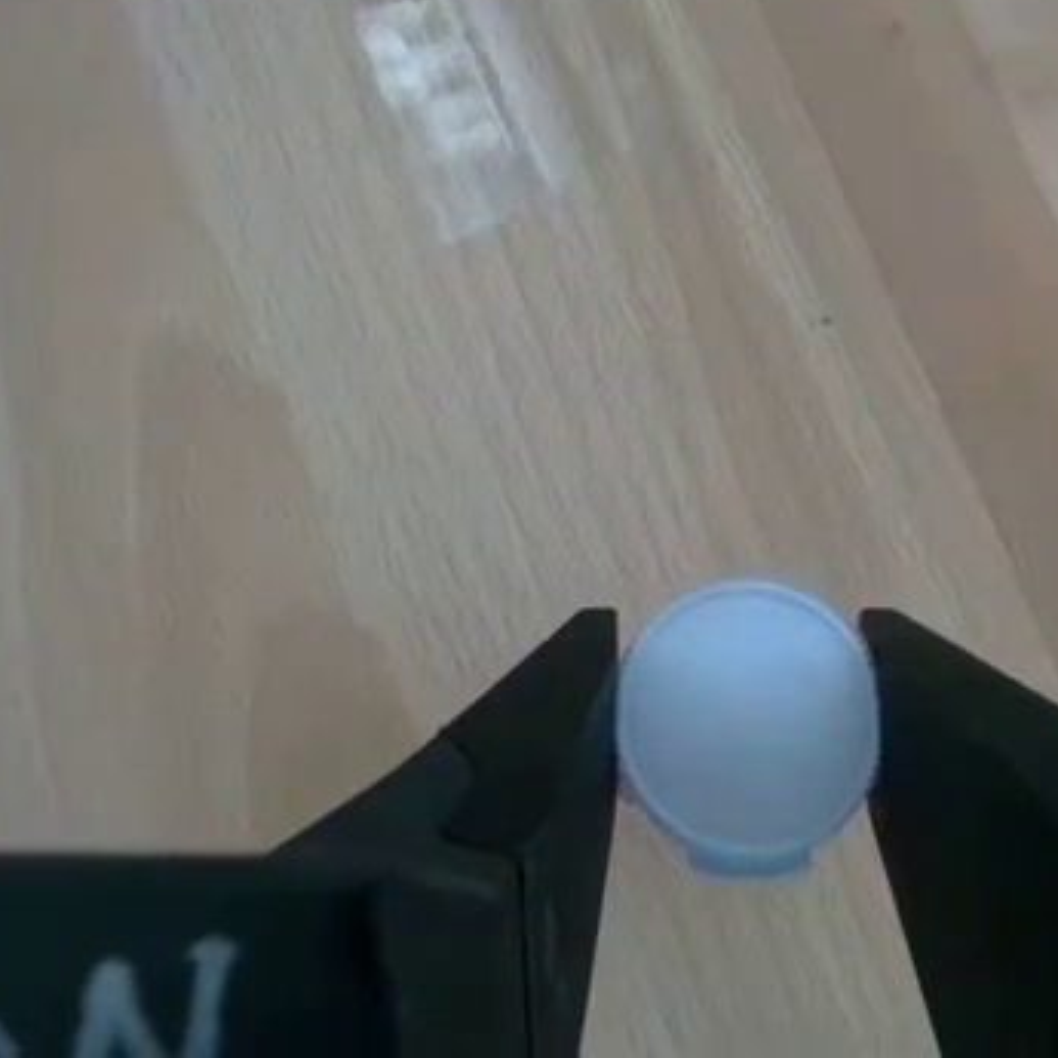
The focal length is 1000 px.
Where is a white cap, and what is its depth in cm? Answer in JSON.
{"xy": [746, 722], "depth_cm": 9.5}
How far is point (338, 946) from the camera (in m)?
0.036
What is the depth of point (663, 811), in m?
0.093
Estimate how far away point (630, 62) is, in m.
0.180
